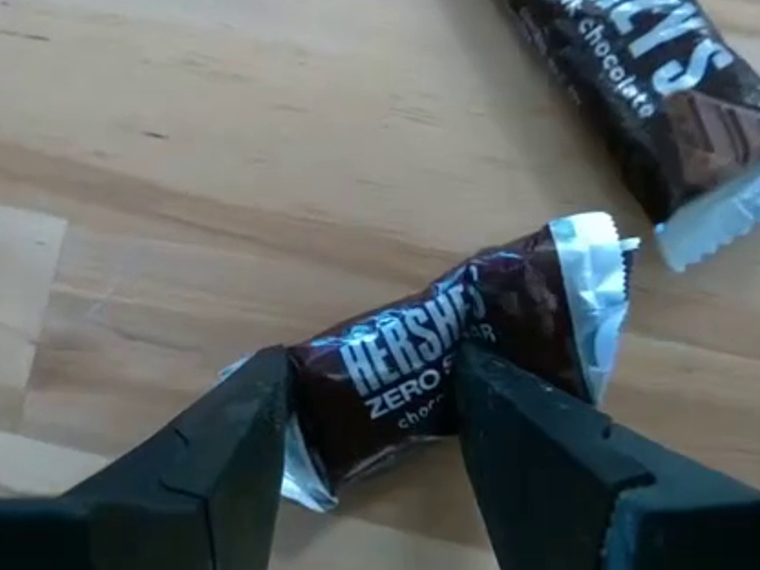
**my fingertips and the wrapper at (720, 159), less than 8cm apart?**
Yep

